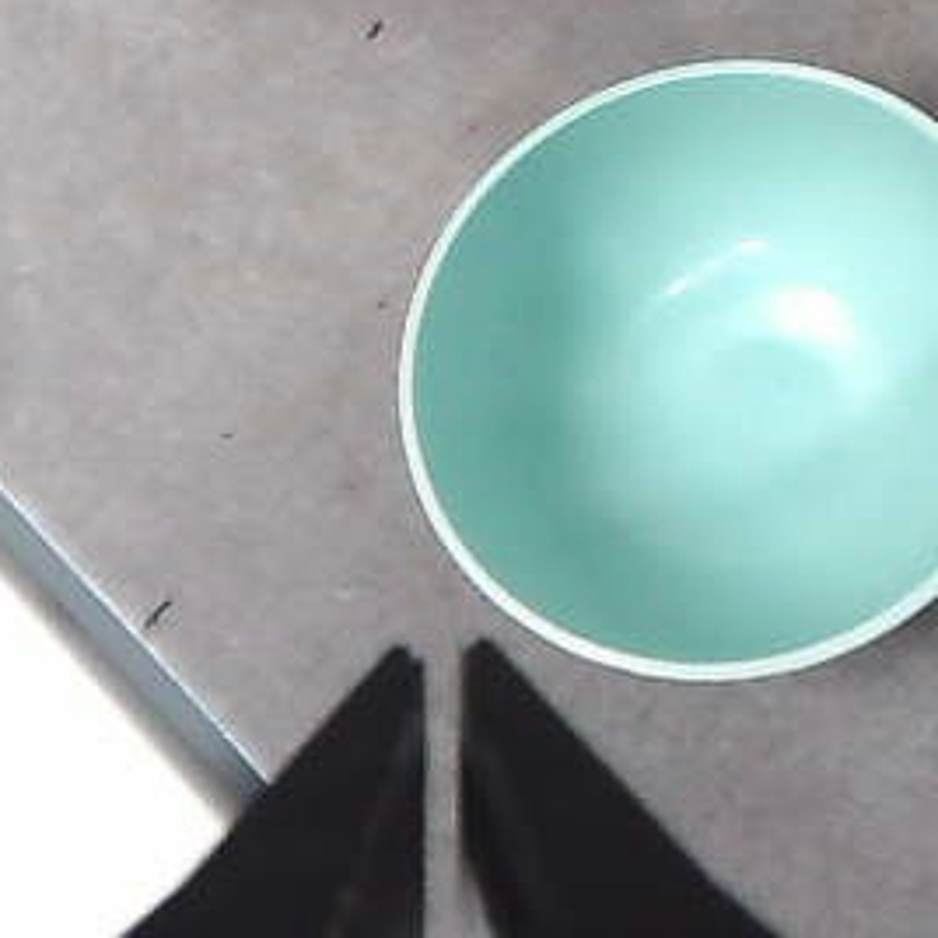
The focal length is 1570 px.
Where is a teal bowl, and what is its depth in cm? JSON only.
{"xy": [729, 365], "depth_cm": 34.1}
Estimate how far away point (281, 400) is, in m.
0.384
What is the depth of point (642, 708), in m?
0.330
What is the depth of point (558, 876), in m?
0.085
